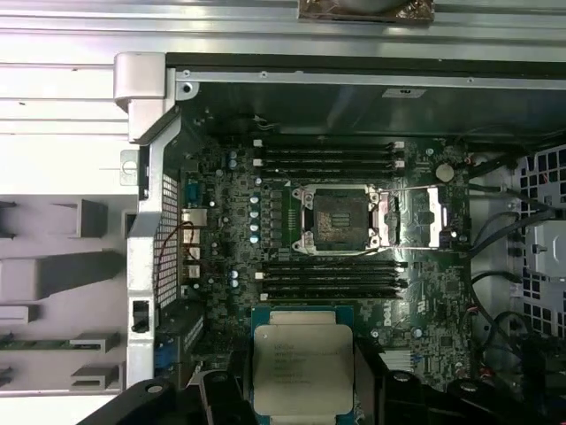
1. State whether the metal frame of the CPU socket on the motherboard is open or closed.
The socket's metal frame is swung open.
2. Guess how far the cpu at <303, 365> is from the lens.
145mm
3. Judging from the image, how far is the socket at <339, 218> from the cpu at <303, 365>?
243mm
4. hey which is further back, the socket at <339, 218> or the surface at <267, 411>
the socket at <339, 218>
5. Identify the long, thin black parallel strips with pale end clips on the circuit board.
They are memory (RAM) slots on the motherboard.
6. camera to the surface at <545, 298> distance pls
356mm
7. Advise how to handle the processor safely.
Hold it by its edges, keep it level, and avoid touching the contacts on its underside.
